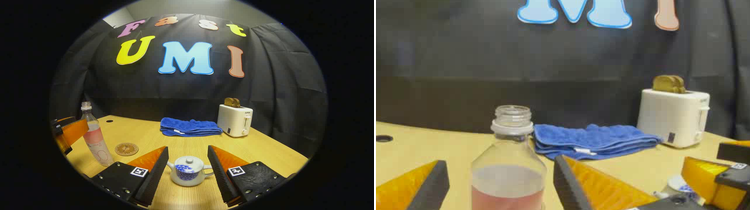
distance from camera to the spot at pixel (648, 66): 77.8 cm.
farther object (the spot at pixel (580, 130) | the spot at pixel (603, 147)): The spot at pixel (580, 130).
viewer distance to the spot at pixel (501, 24): 59.6 cm.
